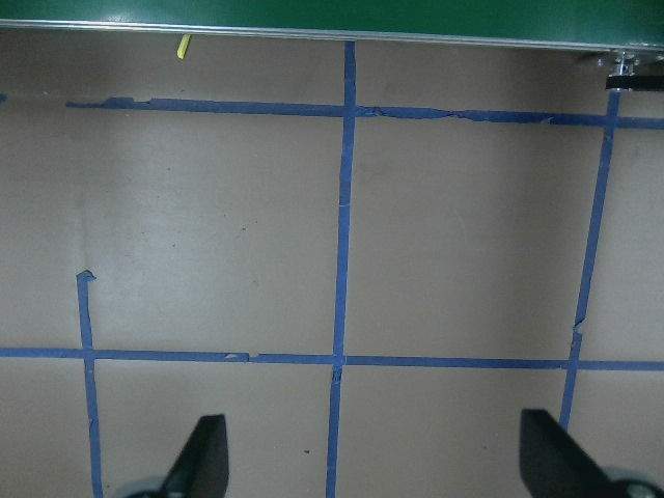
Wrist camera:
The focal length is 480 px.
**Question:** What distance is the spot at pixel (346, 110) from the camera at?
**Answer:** About 42.7 centimeters.

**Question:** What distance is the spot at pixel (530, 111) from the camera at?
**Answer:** About 43.1 centimeters.

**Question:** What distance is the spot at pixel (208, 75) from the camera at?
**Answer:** About 41.7 centimeters.

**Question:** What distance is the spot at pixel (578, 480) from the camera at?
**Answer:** About 11.0 centimeters.

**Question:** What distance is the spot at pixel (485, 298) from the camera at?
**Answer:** About 46.9 centimeters.

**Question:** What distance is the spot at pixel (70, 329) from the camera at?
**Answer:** About 46.6 centimeters.

